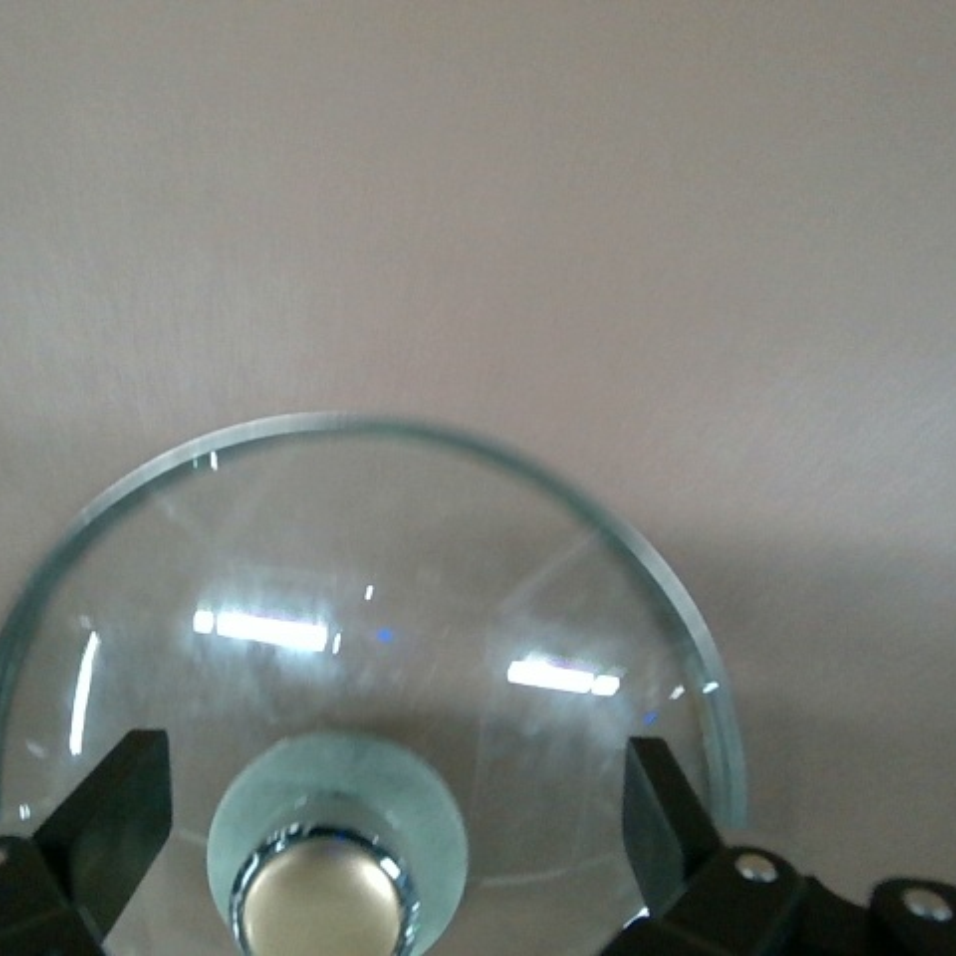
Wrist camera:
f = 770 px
The fingertips would draw even with the tan knob at (325, 903) after a forward move of 0.8 centimetres.
Lining up the fingers on the tan knob at (325, 903) means moving them 1.7 centimetres to the left and 3.4 centimetres down.
